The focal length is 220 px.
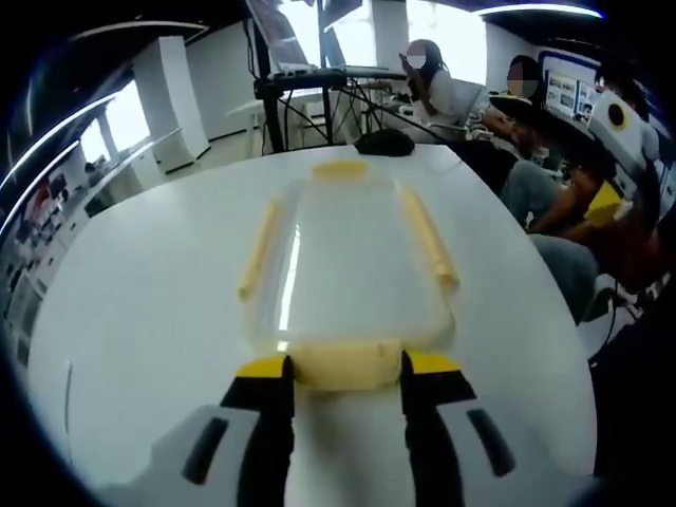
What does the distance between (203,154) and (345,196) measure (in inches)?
156.69

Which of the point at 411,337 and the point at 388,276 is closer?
the point at 411,337

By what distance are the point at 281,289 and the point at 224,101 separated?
4616mm

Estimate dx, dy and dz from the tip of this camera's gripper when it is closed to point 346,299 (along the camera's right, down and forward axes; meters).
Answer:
(0.006, -0.020, 0.022)

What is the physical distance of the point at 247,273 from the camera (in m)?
0.158

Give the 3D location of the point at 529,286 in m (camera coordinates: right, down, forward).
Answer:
(0.160, 0.028, 0.136)

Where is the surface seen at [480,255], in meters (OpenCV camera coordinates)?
(0.120, 0.001, 0.166)

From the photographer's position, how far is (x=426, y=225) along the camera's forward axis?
0.576 feet

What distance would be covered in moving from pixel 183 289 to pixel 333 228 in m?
0.153

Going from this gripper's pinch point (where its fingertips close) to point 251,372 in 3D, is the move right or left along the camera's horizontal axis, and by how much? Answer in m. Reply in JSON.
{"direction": "left", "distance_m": 0.036}

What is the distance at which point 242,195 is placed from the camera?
26.7 centimetres

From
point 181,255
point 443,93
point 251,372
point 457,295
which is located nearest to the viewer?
point 251,372

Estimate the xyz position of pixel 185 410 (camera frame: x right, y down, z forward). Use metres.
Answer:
(-0.106, 0.106, 0.093)

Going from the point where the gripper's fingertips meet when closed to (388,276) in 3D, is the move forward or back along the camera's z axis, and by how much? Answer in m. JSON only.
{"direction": "forward", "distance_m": 0.031}

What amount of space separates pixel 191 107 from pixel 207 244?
4.047m

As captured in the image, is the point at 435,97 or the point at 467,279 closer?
the point at 467,279

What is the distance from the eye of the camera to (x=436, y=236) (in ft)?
0.583

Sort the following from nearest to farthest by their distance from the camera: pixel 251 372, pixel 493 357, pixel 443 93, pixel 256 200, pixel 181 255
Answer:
1. pixel 251 372
2. pixel 493 357
3. pixel 181 255
4. pixel 256 200
5. pixel 443 93

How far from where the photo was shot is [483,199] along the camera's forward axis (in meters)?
0.223

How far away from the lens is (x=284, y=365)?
0.309ft

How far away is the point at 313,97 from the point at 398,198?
4.636ft

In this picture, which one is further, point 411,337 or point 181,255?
point 181,255

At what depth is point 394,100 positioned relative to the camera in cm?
179.3

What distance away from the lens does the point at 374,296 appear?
0.479 feet

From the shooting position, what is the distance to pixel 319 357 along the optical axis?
4.21 inches

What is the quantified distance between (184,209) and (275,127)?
38.7cm

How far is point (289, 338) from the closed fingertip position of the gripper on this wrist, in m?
0.030
